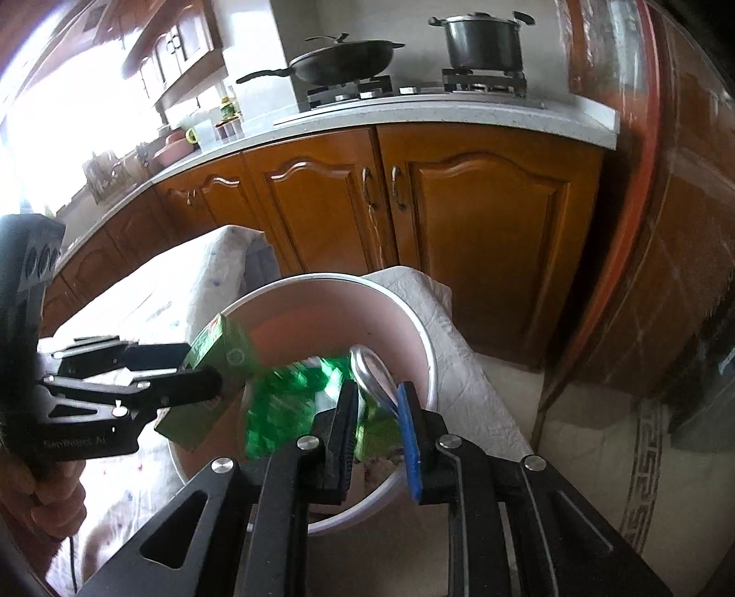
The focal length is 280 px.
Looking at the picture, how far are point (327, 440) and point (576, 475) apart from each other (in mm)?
855

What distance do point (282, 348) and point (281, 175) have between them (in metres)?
0.620

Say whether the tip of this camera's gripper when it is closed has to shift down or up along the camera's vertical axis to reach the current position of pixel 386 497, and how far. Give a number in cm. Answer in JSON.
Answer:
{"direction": "down", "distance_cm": 5.3}

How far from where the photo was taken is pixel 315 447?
0.246ft

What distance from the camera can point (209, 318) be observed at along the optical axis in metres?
0.278

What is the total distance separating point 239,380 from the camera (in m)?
0.148

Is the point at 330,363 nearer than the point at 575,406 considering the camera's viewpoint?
Yes

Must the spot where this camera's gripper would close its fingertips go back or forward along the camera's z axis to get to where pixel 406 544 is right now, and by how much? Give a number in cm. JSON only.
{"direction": "forward", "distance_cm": 10.3}

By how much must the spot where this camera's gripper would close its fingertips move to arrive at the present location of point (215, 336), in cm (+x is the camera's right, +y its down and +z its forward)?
(-8.9, -2.4, 1.1)

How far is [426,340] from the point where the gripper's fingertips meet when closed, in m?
0.056

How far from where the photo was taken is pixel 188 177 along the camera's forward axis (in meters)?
0.889

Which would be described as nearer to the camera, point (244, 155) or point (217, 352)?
point (217, 352)

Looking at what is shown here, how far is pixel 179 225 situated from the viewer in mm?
1203

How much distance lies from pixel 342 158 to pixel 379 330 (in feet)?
1.658

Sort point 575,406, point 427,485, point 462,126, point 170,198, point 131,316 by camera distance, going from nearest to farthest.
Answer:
point 427,485 < point 131,316 < point 462,126 < point 575,406 < point 170,198

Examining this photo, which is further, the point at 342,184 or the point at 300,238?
the point at 300,238

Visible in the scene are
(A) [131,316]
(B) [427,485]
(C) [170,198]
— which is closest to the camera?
(B) [427,485]

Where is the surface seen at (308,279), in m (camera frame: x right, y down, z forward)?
(-0.055, -0.030, 0.239)

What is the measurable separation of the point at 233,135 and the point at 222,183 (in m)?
0.427

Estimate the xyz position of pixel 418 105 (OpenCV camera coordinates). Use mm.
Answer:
(84, -387, 416)

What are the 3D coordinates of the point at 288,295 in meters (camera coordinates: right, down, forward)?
(-0.076, -0.017, 0.246)

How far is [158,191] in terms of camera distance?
1085 millimetres

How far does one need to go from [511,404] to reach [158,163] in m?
2.329

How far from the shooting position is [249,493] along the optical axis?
2.46 inches

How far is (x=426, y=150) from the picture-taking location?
0.485m

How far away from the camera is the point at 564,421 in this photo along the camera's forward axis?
66.9 cm

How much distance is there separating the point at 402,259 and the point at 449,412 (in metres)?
0.475
